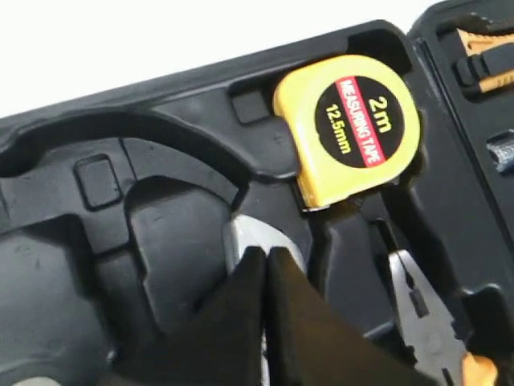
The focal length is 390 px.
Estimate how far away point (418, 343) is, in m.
0.159
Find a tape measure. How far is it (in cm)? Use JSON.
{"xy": [347, 108], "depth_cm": 16.0}
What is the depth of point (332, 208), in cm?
15.9
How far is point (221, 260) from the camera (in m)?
0.143
